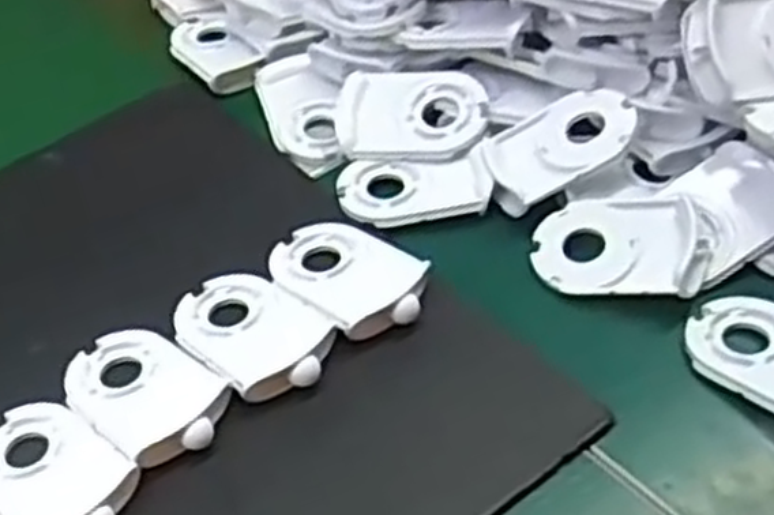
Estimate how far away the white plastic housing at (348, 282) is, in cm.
53.7
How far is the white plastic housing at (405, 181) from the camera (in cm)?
58.1
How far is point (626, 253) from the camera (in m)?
0.523
